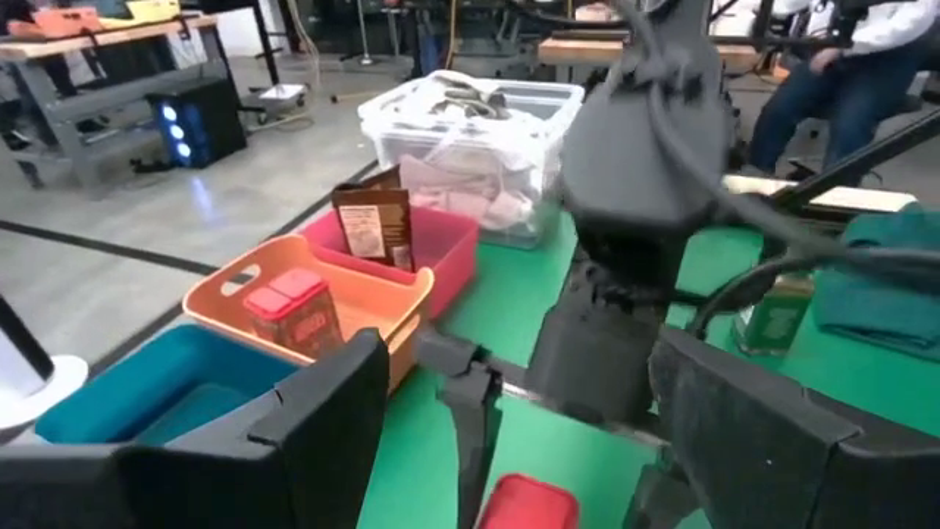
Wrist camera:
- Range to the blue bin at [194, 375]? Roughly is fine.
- 0.45 meters
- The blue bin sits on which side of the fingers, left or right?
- Left
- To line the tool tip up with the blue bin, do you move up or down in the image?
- Down
